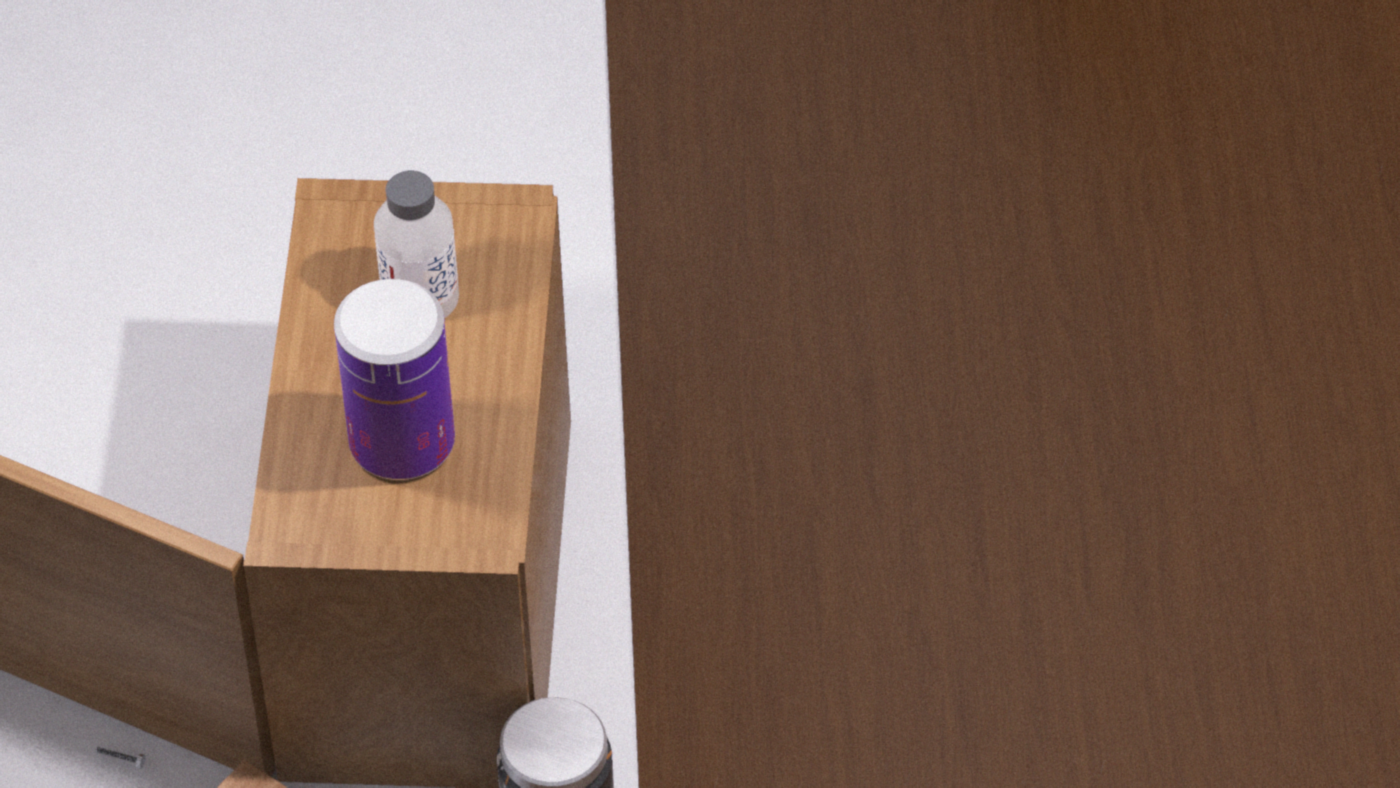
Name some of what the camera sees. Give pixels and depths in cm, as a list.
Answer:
- bolt (136, 760): 293.6 cm
- can (395, 379): 270.5 cm

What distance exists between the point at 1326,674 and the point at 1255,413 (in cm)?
30.3

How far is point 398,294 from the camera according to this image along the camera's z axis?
272.1 centimetres

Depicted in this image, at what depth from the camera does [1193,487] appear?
4.219m

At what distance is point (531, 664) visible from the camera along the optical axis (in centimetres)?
283.1

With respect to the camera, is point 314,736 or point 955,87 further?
point 955,87

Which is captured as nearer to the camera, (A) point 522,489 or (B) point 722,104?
(A) point 522,489

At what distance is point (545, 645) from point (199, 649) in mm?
235

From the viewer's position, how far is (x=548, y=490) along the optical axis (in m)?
2.924

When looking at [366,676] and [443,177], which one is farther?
[443,177]

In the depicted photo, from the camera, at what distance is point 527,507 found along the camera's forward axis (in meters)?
2.773

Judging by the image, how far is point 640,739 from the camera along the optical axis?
4052mm

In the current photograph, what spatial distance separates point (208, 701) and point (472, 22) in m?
0.679

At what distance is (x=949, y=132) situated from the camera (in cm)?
449.9

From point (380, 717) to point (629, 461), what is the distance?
139.2cm

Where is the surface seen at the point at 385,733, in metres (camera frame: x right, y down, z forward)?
(-0.201, 0.217, 2.884)

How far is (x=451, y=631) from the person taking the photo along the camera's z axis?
2792 mm

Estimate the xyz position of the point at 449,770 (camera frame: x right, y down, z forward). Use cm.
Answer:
(-16.2, 24.3, 291.4)
